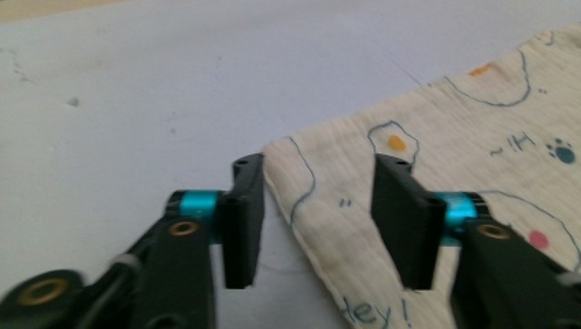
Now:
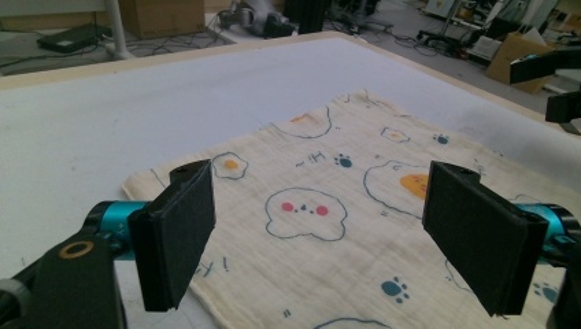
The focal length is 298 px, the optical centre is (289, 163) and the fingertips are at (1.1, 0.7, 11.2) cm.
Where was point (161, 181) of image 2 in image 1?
[304, 157]
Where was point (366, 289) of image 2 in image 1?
out of view
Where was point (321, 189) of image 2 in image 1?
[533, 200]
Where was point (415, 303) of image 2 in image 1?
out of view
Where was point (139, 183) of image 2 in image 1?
[277, 158]
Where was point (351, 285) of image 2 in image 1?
out of view
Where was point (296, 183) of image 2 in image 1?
[495, 183]
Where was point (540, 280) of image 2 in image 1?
out of view
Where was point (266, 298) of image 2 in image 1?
out of view
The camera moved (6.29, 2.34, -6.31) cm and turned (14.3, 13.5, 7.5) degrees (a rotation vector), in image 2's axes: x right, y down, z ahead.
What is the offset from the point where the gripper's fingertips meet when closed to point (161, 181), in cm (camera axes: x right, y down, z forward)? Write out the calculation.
In image 1: (304, 157)
Lens distortion: small
With the camera's turn undone = (304, 157) rotated by (-14.3, -13.5, -7.5) degrees = (237, 236)
Disparity in x = 237 − 161 = 76 px
Pixels from centre = 237 − 289 = -52 px
Depth = (focal length × move right − pixels from centre × move ahead) ÷ disparity = (298 × 6.29 − (-52) × (-6.31)) ÷ 76 = (1874.42 − 328.12) ÷ 76 = 1546.3 ÷ 76 = 20.3 cm
Right of the camera = (x − centre x) × depth ÷ focal length = (161 − 289) × 20.3 ÷ 298 = -8.7 cm
Down from the camera = (y − centre y) × depth ÷ focal length = (181 − 163) × 20.3 ÷ 298 = 1.2 cm
From the fingertips = (right, down, depth) − fingertips = (-8.7, 1.2, 20.3) − (1.1, 0.7, 11.2) = (-9.8, 0.5, 9.1) cm
Would closing now pinch that exact spot? no
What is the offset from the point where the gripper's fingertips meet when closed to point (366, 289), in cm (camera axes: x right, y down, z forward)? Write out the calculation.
In image 1: out of view, so can't triangulate
Estimated depth ≈ 16.4 cm
Right of the camera = (x − centre x) × depth ÷ focal length = (366 − 289) × 16.4 ÷ 298 = 4.2 cm
Down from the camera = (y − centre y) × depth ÷ focal length = (289 − 163) × 16.4 ÷ 298 = 6.9 cm
From the fingertips = (right, down, depth) − fingertips = (4.2, 6.9, 16.4) − (1.1, 0.7, 11.2) = (3.1, 6.2, 5.2) cm
Would closing now pinch that exact spot? no
